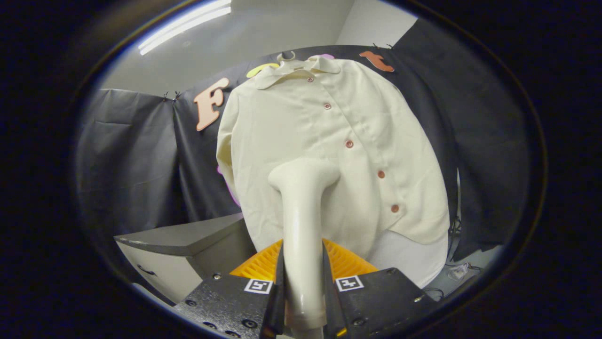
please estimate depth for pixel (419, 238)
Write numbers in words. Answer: twenty centimetres
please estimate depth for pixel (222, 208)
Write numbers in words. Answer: sixty-three centimetres
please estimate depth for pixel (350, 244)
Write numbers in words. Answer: twenty-two centimetres
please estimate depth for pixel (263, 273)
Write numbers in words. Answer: eight centimetres
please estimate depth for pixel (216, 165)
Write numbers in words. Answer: sixty-four centimetres
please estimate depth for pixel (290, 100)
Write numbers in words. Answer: twenty-eight centimetres
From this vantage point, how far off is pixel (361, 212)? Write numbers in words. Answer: twenty-three centimetres
